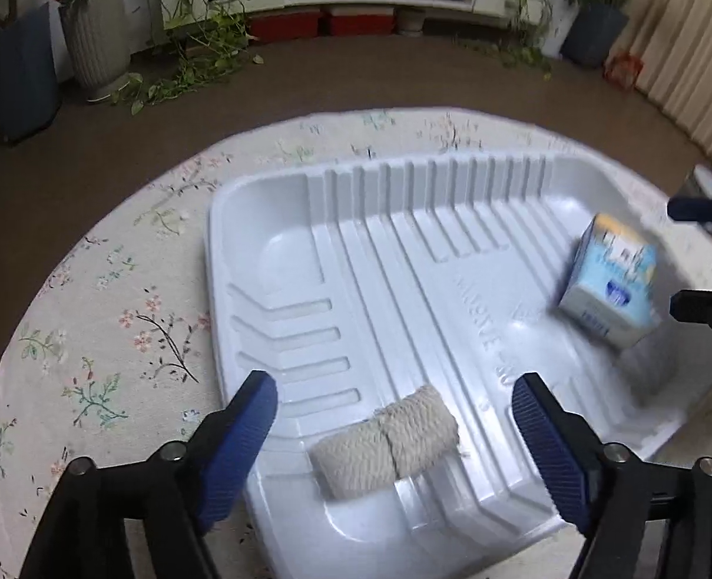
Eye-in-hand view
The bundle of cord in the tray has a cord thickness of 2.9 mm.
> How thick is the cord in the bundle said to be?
2.9 mm
> Work out how far the cloth roll near (387, 447) is from the camera's viewpoint.
12.7 cm.
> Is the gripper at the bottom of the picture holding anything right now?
No, its fingers are open and empty.
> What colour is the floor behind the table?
The floor is brown.
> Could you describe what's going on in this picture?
A pale plastic tray sits on a round table with a floral cover, holding a bundle of cream cord or yarn and a small blue and yellow carton. Dark gripper fingers reach in from the bottom of the view, and more dark parts show at the right edge. Potted plants and a brown floor are in the background.
